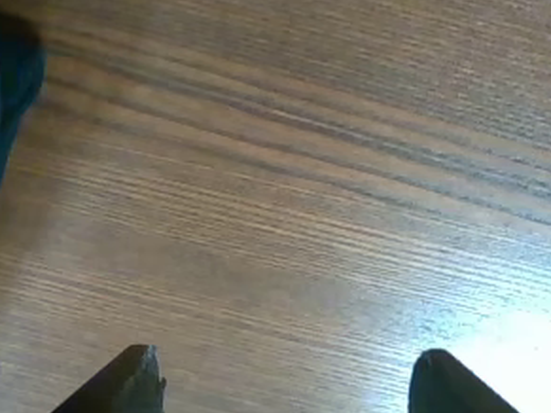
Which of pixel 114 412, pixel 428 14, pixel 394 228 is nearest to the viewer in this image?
pixel 114 412

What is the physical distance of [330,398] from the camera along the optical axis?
27.2 centimetres

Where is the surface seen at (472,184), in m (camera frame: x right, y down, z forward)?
(0.078, -0.009, 0.240)

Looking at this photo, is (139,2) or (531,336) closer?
(139,2)

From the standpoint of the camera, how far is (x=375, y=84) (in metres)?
0.23

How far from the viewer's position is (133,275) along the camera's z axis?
25.9 cm

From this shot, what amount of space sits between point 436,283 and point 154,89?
13.7cm

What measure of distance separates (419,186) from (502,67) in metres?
0.06

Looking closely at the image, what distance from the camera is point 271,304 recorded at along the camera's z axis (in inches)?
10.23

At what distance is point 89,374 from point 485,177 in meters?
0.19

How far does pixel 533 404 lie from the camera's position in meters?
0.27

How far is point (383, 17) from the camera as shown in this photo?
224 millimetres

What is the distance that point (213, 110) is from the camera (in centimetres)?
23.7

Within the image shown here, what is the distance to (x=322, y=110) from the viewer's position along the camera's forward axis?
0.23 m

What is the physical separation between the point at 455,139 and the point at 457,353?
0.09 meters

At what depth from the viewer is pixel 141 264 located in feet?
0.85

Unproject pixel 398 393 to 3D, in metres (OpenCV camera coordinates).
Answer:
(0.053, 0.079, 0.270)

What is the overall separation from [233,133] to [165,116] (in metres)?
0.03

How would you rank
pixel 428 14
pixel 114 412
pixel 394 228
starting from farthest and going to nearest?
pixel 394 228
pixel 428 14
pixel 114 412

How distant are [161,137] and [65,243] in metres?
0.06

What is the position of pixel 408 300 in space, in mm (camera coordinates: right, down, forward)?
(55, 38, 256)

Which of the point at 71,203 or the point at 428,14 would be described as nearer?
the point at 428,14

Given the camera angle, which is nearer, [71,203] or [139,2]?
[139,2]
